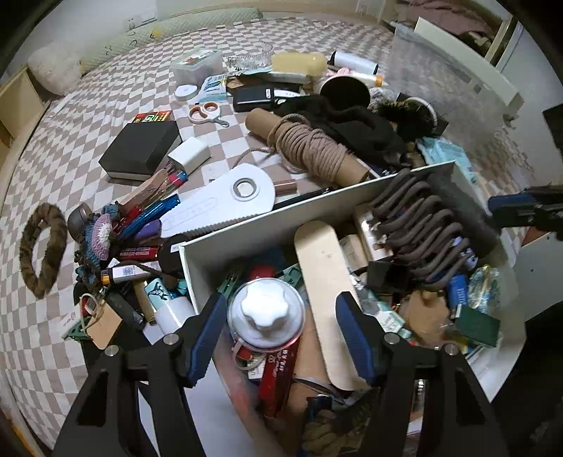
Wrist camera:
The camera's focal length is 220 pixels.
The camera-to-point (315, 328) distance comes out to 14 cm.
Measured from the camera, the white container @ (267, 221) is 14 cm away.
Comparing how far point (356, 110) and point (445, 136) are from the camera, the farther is point (445, 136).
